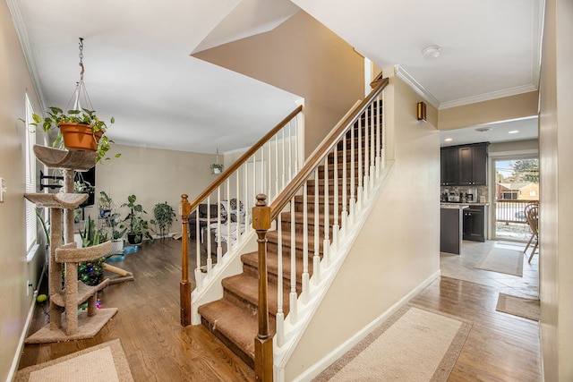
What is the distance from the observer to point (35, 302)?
2.74m

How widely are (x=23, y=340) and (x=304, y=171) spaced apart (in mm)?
2555

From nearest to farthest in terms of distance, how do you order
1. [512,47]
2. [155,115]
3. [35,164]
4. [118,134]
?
[512,47]
[35,164]
[155,115]
[118,134]

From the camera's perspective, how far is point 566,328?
101 cm

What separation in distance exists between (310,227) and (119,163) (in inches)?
231

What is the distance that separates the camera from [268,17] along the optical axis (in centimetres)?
246

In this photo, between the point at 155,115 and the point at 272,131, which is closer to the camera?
the point at 272,131

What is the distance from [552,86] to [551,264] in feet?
2.69

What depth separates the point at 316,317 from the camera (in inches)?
68.0

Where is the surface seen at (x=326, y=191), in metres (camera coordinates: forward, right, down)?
(1.90, 0.29, 0.00)

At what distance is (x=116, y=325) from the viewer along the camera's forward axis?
2363 millimetres

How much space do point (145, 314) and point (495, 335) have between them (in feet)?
10.5

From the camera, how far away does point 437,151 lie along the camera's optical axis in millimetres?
3580

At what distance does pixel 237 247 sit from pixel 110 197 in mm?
5275

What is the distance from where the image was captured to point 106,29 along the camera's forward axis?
1.99 meters

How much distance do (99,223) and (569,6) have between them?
25.1 ft

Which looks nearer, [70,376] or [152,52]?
[70,376]

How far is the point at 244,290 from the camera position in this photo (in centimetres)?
224

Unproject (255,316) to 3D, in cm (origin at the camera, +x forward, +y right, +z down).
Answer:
(209, -25, 101)

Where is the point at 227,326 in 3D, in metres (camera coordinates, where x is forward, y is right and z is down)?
(2.01, -0.45, 1.05)

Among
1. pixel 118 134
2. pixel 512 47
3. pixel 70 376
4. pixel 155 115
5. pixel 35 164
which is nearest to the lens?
pixel 70 376

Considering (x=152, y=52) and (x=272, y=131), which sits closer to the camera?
(x=152, y=52)

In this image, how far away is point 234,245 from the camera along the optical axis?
2656mm
